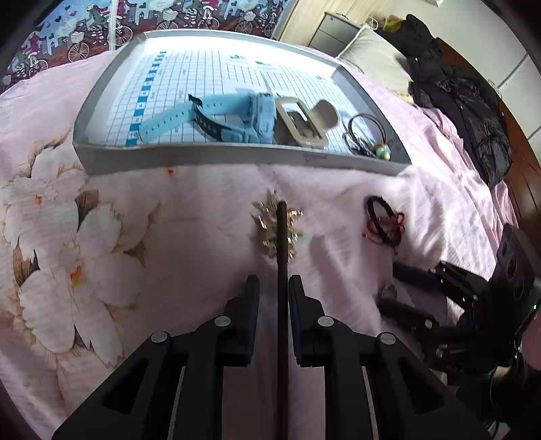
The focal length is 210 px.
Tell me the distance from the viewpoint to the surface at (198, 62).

18.8 cm

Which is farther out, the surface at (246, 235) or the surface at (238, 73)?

the surface at (238, 73)

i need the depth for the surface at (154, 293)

9.7 cm

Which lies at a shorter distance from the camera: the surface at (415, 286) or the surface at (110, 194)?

the surface at (110, 194)

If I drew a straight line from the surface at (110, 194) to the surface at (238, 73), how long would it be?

20.5 cm

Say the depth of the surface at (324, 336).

7.0 cm

